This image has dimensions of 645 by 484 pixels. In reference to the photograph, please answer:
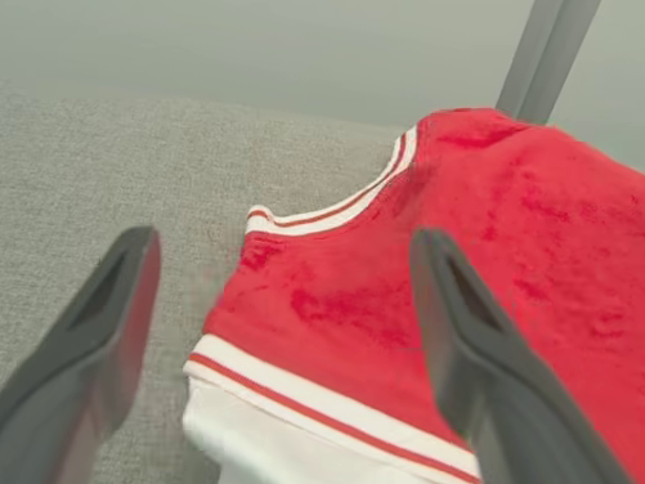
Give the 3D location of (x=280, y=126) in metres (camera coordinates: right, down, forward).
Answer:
(-0.027, -0.074, 0.401)

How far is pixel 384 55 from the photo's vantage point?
70.7 cm

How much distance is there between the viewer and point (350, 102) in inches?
29.10

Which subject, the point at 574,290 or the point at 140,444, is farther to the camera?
the point at 574,290

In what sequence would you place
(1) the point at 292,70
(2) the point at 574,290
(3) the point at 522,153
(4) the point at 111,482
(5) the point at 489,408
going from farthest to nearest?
1. (1) the point at 292,70
2. (3) the point at 522,153
3. (2) the point at 574,290
4. (4) the point at 111,482
5. (5) the point at 489,408

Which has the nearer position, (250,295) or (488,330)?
(488,330)

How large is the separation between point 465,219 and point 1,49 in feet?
2.031

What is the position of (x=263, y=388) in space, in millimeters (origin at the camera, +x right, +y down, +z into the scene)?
(-21, 50, 219)

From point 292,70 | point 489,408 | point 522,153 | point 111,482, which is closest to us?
point 489,408

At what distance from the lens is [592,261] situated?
0.881 feet

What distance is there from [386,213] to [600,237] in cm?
8.8

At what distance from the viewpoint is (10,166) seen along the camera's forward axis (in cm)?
30.5

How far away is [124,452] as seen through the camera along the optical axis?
0.197m

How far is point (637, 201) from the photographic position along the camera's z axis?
273 millimetres

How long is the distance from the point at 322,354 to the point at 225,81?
54.0 cm

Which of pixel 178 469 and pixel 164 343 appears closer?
pixel 178 469

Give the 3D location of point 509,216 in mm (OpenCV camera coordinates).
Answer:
(79, -11, 278)

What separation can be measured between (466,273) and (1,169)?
280mm

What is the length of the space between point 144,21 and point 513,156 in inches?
20.04

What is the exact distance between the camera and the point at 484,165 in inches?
11.47

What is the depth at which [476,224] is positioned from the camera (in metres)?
0.276

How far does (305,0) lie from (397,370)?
0.528m

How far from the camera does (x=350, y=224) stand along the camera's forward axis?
0.288 m
